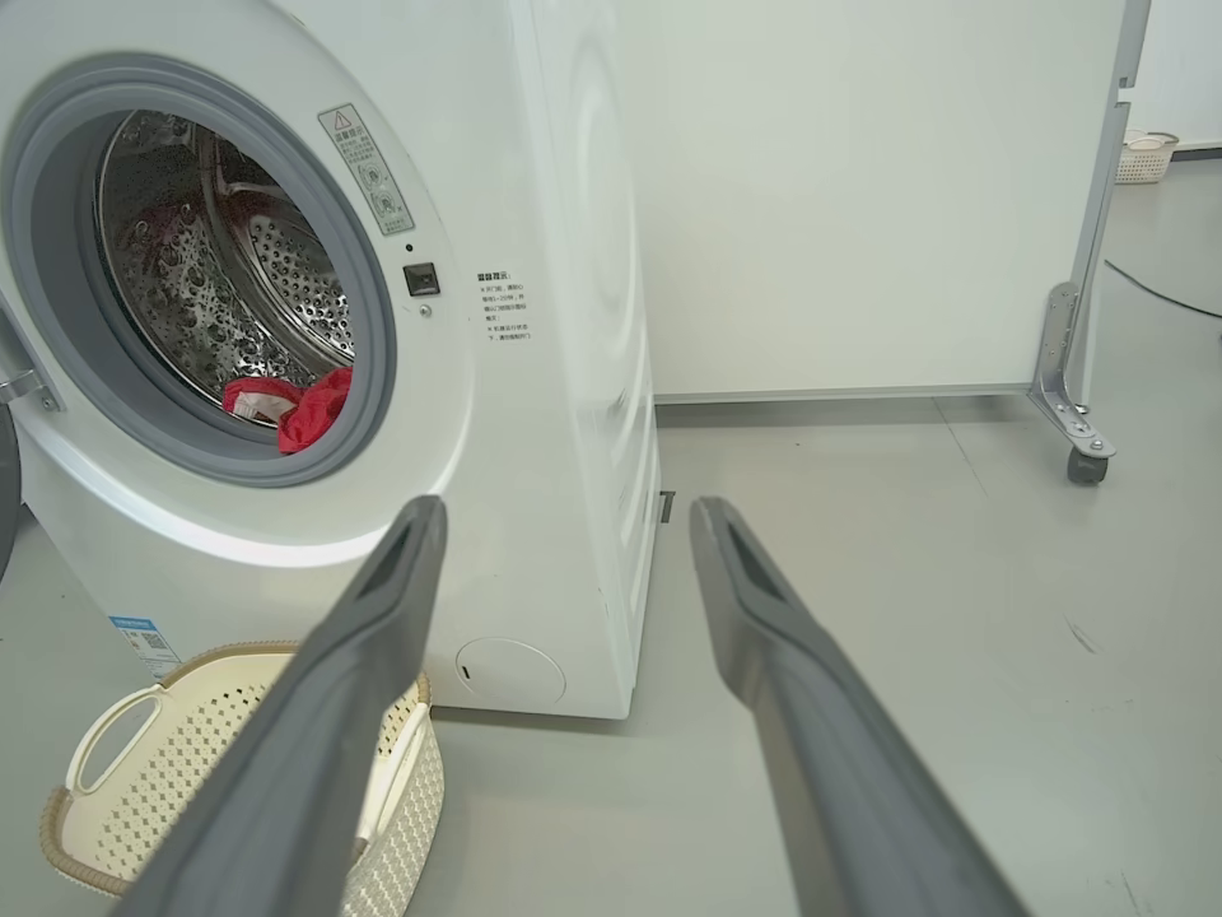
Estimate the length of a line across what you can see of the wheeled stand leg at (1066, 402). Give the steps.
True size ≈ 25.5 cm
Edges: (1046, 310), (1085, 483)
Size in pixels = √((1085 - 1046)² + (483 - 310)²) = 177 px
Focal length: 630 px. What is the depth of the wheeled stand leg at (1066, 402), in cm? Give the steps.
Distance from the camera = focal length × true size / size in pixels = 630 × 25.5 / 177 = 90.8 cm
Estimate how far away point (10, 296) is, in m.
0.513
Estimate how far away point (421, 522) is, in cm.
10.2
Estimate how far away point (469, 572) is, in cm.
54.8
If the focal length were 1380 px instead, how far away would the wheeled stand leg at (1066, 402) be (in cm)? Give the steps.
Distance from the camera = focal length × true size / size in pixels = 1380 × 25.5 / 177 = 198.8 cm
